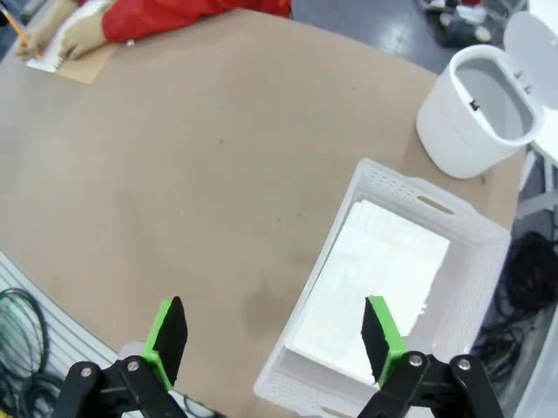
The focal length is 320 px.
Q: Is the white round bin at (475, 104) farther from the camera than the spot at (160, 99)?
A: no
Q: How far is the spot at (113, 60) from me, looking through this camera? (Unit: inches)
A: 19.0 inches
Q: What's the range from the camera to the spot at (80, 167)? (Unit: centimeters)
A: 44.9 centimeters
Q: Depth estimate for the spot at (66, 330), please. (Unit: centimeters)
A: 54.5 centimeters
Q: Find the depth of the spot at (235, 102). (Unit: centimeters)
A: 44.6 centimeters
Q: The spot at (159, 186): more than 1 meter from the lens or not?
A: no
